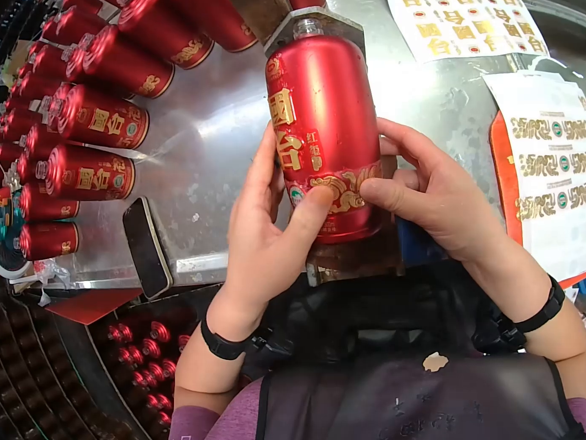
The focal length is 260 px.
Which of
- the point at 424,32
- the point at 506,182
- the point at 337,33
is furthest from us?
the point at 424,32

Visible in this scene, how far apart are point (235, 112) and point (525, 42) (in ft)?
1.51

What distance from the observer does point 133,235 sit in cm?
38.2

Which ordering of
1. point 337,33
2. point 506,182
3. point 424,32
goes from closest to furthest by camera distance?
point 337,33 < point 506,182 < point 424,32

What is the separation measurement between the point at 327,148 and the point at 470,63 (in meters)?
0.26

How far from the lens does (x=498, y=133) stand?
0.23 meters

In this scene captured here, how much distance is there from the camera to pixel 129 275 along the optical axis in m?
0.40

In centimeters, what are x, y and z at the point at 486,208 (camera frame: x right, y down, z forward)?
(14.2, -0.9, 15.4)

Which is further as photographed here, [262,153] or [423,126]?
[423,126]

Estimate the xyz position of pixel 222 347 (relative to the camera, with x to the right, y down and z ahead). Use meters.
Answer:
(-0.076, 0.128, 0.237)

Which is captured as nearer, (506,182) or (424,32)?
(506,182)

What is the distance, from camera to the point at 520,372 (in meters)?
0.12

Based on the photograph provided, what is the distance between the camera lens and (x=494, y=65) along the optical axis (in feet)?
0.74

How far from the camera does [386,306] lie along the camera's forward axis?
0.30m

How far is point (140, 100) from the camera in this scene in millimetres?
406

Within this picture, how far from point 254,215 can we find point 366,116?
0.11 meters

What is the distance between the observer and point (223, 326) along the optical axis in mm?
224

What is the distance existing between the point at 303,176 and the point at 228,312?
0.13 meters

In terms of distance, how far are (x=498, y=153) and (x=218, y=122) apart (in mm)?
370

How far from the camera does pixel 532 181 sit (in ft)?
0.70

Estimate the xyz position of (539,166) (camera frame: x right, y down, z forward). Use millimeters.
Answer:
(299, -70, 209)

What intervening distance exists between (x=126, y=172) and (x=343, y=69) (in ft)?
1.24
